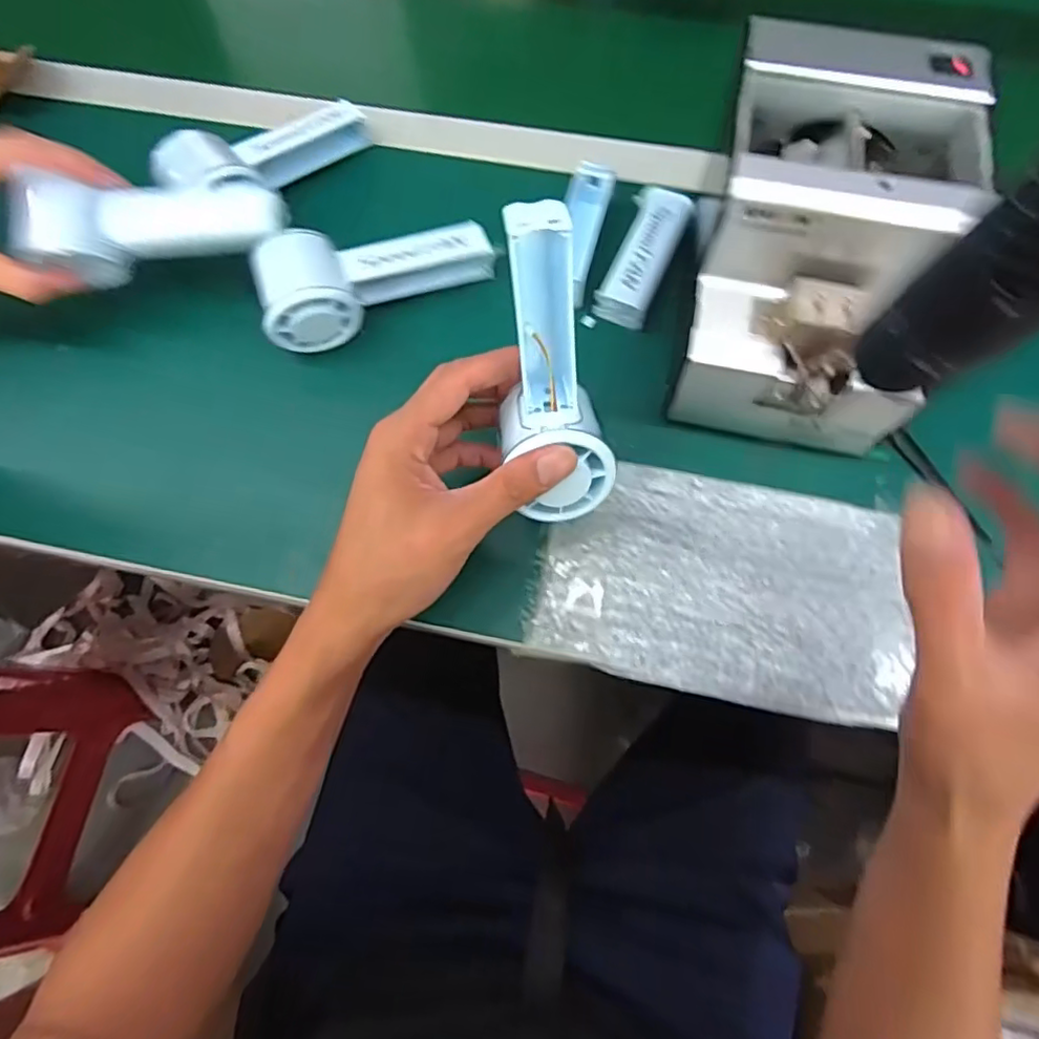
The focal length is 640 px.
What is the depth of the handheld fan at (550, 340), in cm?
30.9
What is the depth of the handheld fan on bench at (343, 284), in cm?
42.6
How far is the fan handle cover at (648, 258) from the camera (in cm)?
44.8
